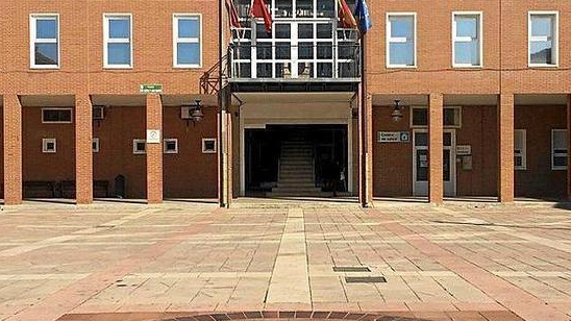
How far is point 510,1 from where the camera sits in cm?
2894

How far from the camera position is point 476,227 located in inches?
815

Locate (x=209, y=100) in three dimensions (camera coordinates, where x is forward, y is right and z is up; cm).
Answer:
(3107, -275, 218)

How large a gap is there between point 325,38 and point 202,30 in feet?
15.0

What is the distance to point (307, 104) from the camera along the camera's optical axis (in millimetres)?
33988

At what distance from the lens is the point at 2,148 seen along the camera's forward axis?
1278 inches

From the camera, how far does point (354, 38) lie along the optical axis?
3032 cm

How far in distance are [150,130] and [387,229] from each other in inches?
470

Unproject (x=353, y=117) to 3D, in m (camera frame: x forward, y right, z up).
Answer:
(32.86, 2.63, 1.67)

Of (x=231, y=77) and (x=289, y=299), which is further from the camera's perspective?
(x=231, y=77)

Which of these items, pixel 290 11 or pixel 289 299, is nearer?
pixel 289 299

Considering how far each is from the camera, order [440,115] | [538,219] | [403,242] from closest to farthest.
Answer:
[403,242] → [538,219] → [440,115]

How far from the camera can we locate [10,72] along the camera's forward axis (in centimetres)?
2941

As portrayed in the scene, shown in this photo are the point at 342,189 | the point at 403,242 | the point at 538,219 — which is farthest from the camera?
the point at 342,189

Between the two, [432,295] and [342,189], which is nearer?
[432,295]

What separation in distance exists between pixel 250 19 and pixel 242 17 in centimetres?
103

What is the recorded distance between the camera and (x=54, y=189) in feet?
108

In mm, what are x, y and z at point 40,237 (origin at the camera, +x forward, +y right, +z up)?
(19043, -5414, -1685)

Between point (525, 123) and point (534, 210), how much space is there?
6.08 metres

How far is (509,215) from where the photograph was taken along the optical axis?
2521 centimetres

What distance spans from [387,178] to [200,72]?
27.7 feet

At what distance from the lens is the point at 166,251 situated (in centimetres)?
1542

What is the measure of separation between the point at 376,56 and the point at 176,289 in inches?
778
